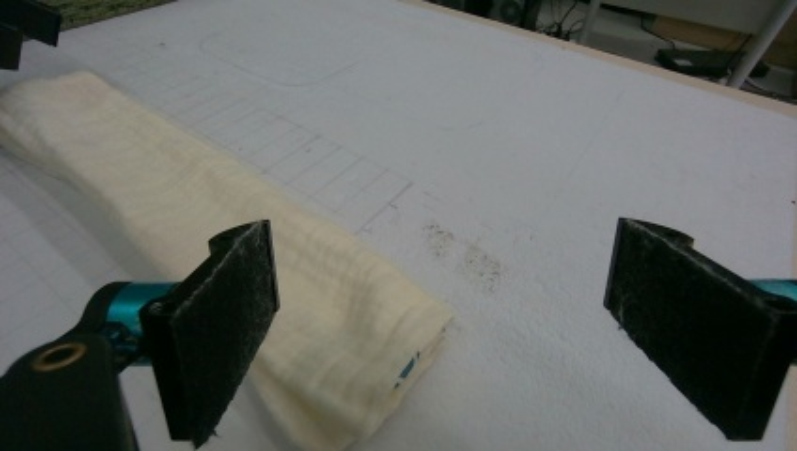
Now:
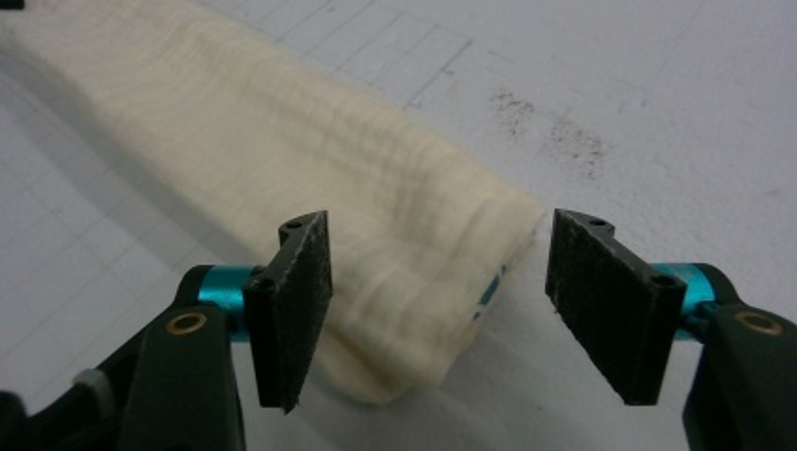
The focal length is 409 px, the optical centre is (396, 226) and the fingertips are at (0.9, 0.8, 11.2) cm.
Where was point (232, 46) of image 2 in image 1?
[232, 181]
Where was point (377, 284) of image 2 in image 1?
[331, 364]
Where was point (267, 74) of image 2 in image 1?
[258, 204]
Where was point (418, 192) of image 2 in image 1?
[364, 299]
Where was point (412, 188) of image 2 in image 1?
[360, 296]
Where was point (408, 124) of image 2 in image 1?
[359, 248]
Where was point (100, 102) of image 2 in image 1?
[130, 218]
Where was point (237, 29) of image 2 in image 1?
[236, 165]
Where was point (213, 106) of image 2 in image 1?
[213, 223]
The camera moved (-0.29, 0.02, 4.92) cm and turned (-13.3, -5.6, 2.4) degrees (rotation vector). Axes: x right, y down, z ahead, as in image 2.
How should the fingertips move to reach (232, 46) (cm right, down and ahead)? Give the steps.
Same point in image 1: (232, 181)
Lens distortion: small
Corrected for the turn = (232, 181) rotated by (13.3, 5.6, -2.4) degrees = (266, 90)
Parallax in y = 90 - 46 = 44 px
Pixels from centre = 90 - 226 = -136 px
Depth = (focal length · move down - pixels from centre · move ahead) / parallax = (409 · 0.02 - (-136) · 4.92) / 44 = (8.18 - (-669.12)) / 44 = 677.3 / 44 = 15.4 cm
Right of the camera ≈ -6.3 cm
Down from the camera ≈ -6.9 cm
Offset = (right, down, depth) - fingertips = (-6.3, -6.9, 15.4) - (0.9, 0.8, 11.2) = (-7.2, -7.7, 4.2) cm
If I closed now, would that point be between the fingertips? no
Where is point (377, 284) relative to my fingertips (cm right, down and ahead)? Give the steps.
Same point in image 1: (331, 364)
Lens distortion: small, but the point shifts too little to triangulate reliably
Estimated depth ≈ 9.1 cm
Right of the camera = (x - centre x) · depth / focal length = (377 - 396) · 9.1 / 409 = -0.4 cm
Down from the camera = (y - centre y) · depth / focal length = (284 - 226) · 9.1 / 409 = 1.3 cm
Offset = (right, down, depth) - fingertips = (-0.4, 1.3, 9.1) - (0.9, 0.8, 11.2) = (-1.3, 0.5, -2.1) cm
If I closed now, would that point be between the fingertips? yes
